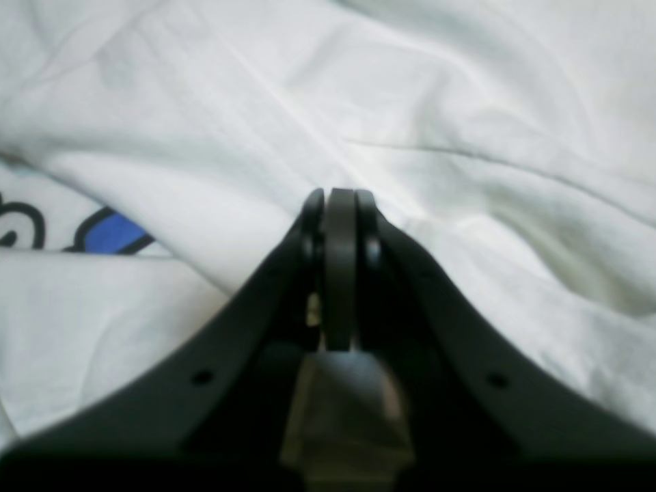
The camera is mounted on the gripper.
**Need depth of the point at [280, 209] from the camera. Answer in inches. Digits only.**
5.0

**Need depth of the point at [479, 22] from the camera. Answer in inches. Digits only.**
4.7

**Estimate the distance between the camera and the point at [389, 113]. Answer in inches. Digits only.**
4.9

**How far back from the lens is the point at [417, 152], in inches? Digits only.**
4.8

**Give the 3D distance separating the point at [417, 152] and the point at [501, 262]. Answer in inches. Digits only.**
1.8

